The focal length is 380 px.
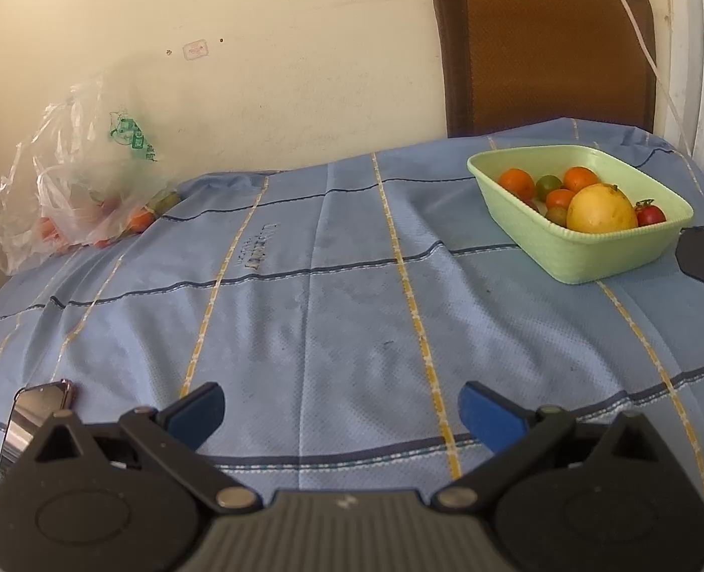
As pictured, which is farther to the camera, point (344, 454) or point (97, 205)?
point (97, 205)

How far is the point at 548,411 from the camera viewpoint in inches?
3.46

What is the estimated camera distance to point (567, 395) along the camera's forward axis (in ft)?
0.603

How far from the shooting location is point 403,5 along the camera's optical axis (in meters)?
0.387

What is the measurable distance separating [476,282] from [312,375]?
0.449ft

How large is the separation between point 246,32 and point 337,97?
0.161 m

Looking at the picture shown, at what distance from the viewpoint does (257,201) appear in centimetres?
47.1

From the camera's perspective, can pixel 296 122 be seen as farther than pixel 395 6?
Yes

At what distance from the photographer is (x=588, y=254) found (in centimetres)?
22.2

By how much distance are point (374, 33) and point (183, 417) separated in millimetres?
497

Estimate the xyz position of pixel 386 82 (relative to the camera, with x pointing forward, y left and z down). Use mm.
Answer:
(460, -48, -282)

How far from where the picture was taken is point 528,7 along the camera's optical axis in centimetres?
35.5

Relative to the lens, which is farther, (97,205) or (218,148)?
(218,148)

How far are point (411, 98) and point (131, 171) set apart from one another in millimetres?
415

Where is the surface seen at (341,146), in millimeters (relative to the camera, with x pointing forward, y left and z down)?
(522, 14, -204)

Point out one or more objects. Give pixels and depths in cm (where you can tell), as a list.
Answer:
- clear plastic bag [82, 190]
- green fruit [548, 186]: 33.3 cm
- phone [31, 418]
- large yellow fruit [601, 207]: 23.8 cm
- blue striped cloth [337, 305]: 27.5 cm
- red tomato [651, 213]: 22.6 cm

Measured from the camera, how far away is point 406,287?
0.281m

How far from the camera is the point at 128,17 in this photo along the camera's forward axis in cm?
35.8
